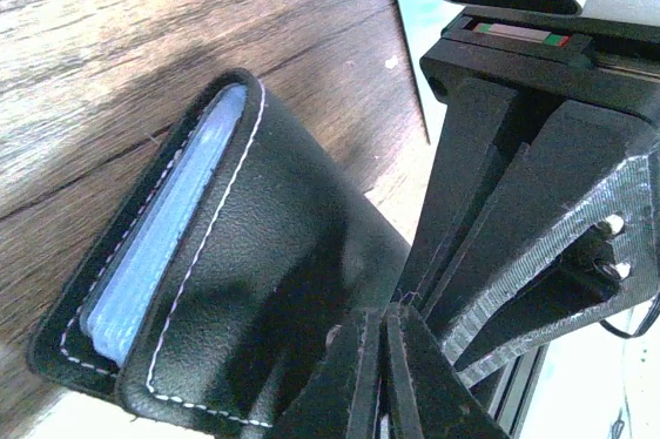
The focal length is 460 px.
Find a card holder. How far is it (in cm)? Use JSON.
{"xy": [283, 250], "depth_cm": 10.3}
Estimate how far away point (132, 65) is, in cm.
10.1
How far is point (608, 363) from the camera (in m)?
0.535
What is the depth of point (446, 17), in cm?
21.4
